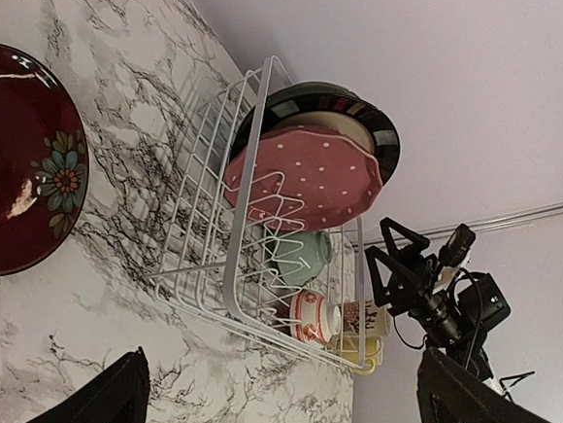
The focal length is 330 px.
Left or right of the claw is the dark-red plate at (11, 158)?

left

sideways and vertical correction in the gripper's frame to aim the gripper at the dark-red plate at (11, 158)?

0.190m left, then 0.042m up

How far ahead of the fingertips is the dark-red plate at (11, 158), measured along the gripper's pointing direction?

~0.110m

